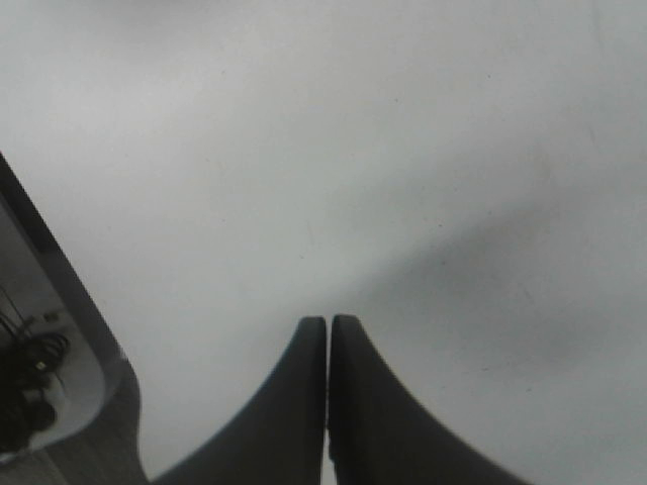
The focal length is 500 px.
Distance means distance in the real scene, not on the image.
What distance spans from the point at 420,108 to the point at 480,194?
1.93 inches

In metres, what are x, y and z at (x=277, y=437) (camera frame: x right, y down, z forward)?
(-0.006, 0.030, 0.071)

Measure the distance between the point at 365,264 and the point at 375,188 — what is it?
0.04 meters

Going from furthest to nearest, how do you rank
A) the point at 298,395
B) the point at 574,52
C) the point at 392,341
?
1. the point at 392,341
2. the point at 574,52
3. the point at 298,395

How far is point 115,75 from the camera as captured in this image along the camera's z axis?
0.767 ft

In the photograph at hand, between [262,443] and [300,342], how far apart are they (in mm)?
34

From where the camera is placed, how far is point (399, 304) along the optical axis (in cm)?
25.0

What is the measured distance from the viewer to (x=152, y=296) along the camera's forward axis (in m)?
0.26

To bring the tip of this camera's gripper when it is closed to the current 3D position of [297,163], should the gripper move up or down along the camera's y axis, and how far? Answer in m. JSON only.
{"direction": "up", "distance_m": 0.060}

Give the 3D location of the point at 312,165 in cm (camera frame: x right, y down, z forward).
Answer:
(-0.5, -2.7, 23.6)

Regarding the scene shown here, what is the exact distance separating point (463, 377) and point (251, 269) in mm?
120

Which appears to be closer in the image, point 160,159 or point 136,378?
point 160,159

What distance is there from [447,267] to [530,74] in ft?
0.31

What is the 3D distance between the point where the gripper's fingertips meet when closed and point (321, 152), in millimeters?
131

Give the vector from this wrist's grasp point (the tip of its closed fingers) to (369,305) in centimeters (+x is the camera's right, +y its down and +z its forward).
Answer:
(2.3, 1.0, 13.0)

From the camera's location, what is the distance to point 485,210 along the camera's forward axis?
0.778ft

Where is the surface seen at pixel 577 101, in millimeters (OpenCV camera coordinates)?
(112, -54, 224)

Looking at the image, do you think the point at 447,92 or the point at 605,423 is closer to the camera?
the point at 447,92

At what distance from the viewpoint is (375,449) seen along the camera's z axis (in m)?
0.07

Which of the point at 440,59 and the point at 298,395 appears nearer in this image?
the point at 298,395

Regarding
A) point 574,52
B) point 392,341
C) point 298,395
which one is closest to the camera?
point 298,395

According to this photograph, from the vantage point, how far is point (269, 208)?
24.2cm

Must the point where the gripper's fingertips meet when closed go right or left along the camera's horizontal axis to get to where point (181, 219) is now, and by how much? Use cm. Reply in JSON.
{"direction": "left", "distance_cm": 6.9}

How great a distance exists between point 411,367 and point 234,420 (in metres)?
0.20

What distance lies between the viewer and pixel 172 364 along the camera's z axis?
0.27 meters

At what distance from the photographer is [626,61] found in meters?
0.22

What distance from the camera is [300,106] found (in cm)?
23.1
